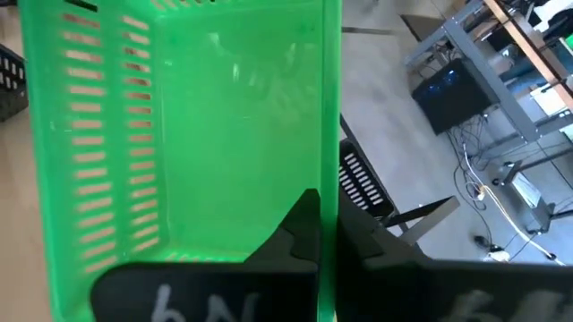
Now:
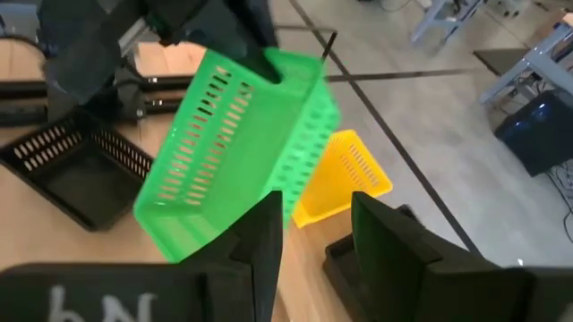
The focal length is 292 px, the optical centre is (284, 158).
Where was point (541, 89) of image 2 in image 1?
[451, 57]
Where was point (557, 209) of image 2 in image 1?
[450, 163]
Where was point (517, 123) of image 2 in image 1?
[431, 87]
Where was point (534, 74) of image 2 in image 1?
[448, 43]
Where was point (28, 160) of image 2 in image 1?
out of view
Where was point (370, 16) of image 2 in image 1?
out of view
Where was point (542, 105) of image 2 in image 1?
[451, 72]
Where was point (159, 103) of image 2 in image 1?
out of view
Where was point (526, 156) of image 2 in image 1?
[434, 116]
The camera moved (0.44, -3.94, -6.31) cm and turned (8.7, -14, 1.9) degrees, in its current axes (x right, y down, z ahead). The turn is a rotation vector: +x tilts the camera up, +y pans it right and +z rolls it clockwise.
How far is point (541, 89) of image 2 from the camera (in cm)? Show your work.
Same point in image 1: (451, 57)
Lens distortion: small
Without the rotation = (451, 57) rotated by (-8.7, 14, -1.9) degrees = (548, 83)
Parallax in x = 548 - 541 = 7 px, too small to triangulate
Depth by eye ≈ 237.2 cm
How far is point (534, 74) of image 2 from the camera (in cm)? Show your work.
Same point in image 1: (448, 43)
Lens distortion: small
Without the rotation = (448, 43) rotated by (-8.7, 14, -1.9) degrees = (542, 68)
Parallax in x = 542 - 534 = 8 px, too small to triangulate
Depth by eye ≈ 244.8 cm
